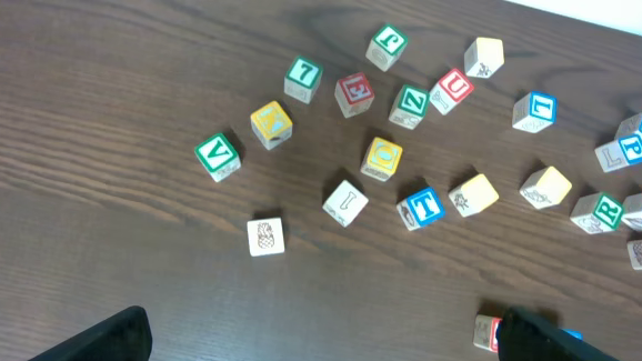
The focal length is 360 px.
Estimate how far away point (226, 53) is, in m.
0.390
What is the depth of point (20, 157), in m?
0.342
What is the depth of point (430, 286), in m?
0.361
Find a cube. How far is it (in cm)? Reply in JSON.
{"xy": [347, 200], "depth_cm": 33.8}
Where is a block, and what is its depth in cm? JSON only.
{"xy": [216, 153], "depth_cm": 33.2}
